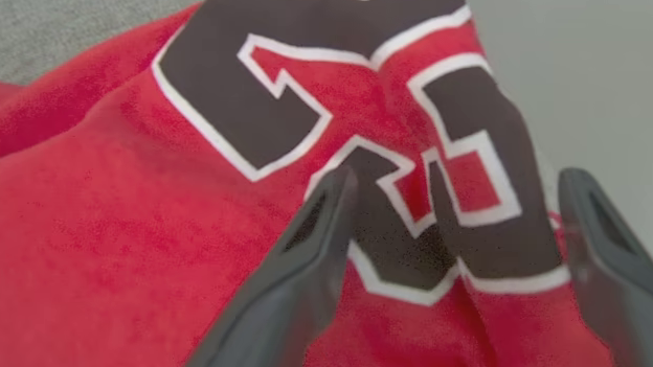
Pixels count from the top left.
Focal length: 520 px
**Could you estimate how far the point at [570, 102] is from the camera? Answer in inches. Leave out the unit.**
17.1

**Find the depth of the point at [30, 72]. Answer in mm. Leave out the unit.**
161

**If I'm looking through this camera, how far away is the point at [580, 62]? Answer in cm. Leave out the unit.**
44.6

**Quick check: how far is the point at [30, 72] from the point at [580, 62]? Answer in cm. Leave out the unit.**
43.8

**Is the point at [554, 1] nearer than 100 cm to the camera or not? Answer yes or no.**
yes

